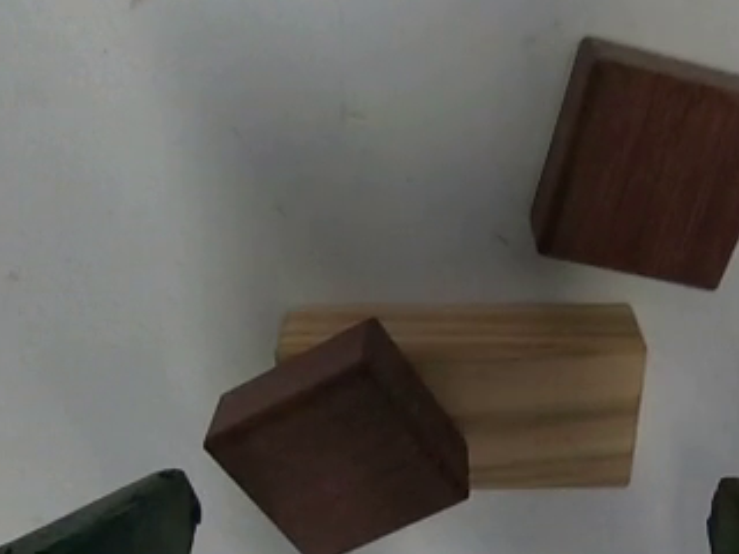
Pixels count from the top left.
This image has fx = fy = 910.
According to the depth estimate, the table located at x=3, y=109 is 14.4 cm from the camera.
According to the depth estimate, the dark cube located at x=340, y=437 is 13.3 cm from the camera.
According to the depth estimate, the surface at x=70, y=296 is 15.8 cm from the camera.
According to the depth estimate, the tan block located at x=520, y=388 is 14.4 cm from the camera.
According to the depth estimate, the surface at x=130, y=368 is 16.4 cm from the camera.
